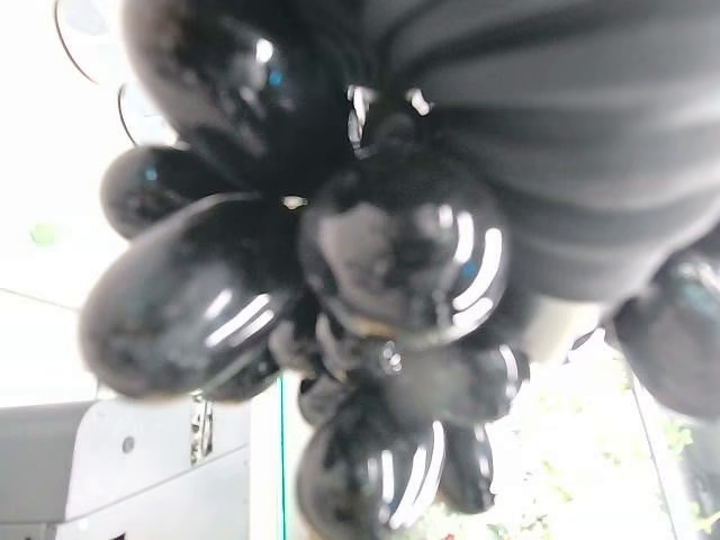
Tell me if point x=375, y=114 is farther away than point x=567, y=138. Yes or no?
=> yes
What's the depth to point x=289, y=179? Give it in cm. Leave out the unit.
=> 6.8
Checking: how far is point x=163, y=197 from my camera right now? Give it in cm. Leave out the unit.
=> 7.2
Determine the distance from point x=375, y=114 to point x=676, y=402. Give it in cm. Leave out the unit.
=> 9.6
How far from the camera would you say point x=689, y=282 is? Give it in cm. Leave out the unit.
=> 7.7
How much is the distance from point x=689, y=282 to point x=399, y=496? Give it in cm. Leave out the unit.
=> 7.6
